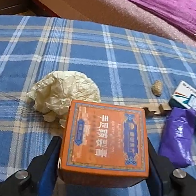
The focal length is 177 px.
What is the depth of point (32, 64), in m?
0.213
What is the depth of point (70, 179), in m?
0.097
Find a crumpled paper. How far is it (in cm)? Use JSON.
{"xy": [65, 92], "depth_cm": 14.8}
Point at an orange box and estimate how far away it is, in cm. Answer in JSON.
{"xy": [105, 143], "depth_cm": 9.3}
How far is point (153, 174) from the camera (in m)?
0.084
